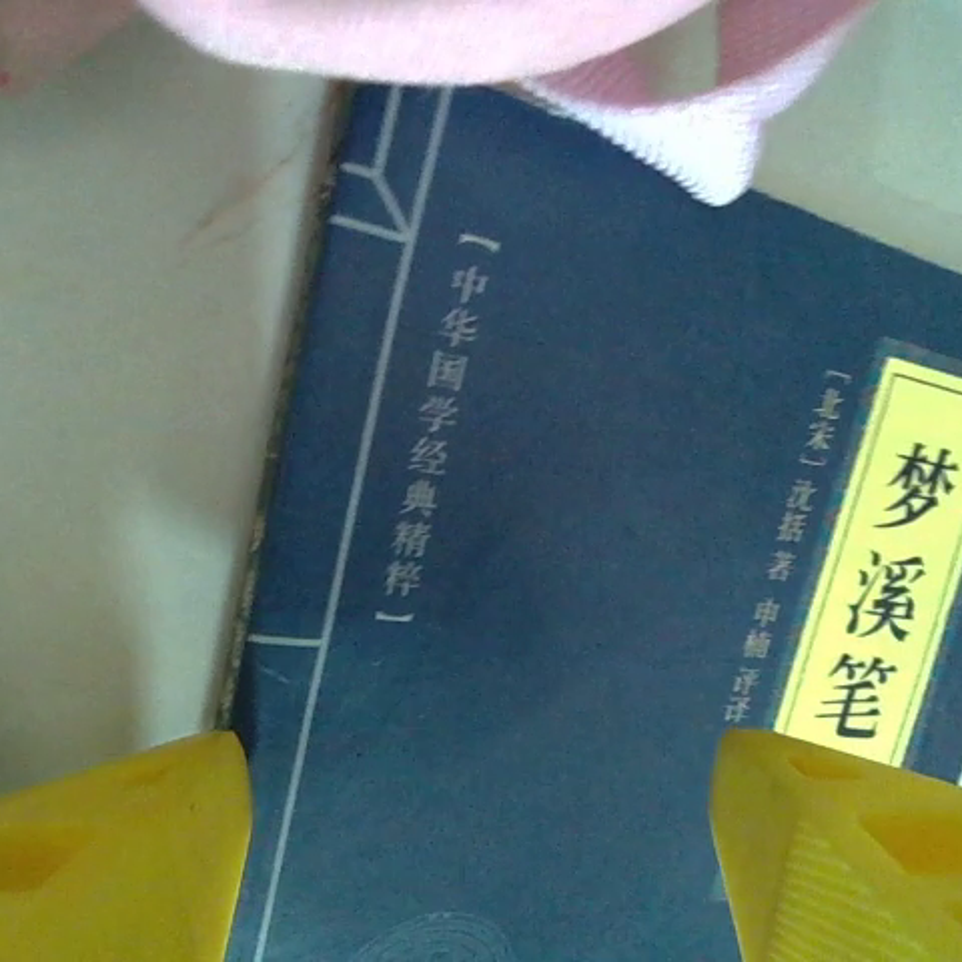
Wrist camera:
Please find the distance between the dark blue book and the gripper's fingertips. Answer: about 3.9 centimeters
